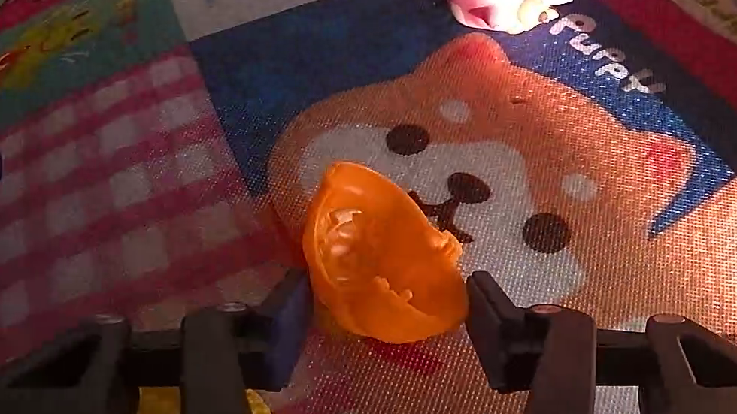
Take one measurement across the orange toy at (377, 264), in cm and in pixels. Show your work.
True span ≈ 3.4 cm
Edge pixels: (332, 314), (423, 214)
Apparent span = √((423 − 332)² + (314 − 214)²) = 135 px
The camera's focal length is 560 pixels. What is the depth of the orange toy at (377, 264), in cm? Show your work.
Distance = focal length × true span / apparent span = 560 × 3.4 / 135 = 14.1 cm
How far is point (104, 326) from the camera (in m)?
0.08
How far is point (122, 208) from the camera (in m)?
0.20
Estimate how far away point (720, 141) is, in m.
0.20
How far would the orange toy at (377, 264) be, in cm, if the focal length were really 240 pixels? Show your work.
Distance = focal length × true span / apparent span = 240 × 3.4 / 135 = 6.0 cm
